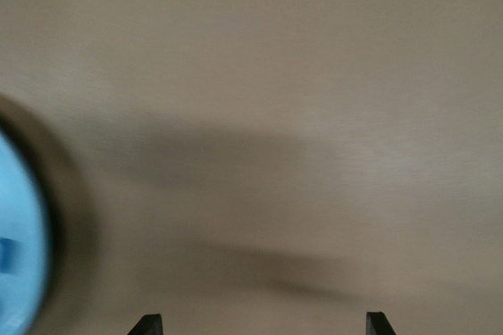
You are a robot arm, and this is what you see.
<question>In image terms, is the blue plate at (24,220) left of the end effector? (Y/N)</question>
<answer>Y</answer>
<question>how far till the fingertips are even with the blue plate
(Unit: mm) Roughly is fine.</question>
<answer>58</answer>
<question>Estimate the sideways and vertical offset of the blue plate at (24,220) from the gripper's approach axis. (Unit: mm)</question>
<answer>155 to the left, 36 up</answer>
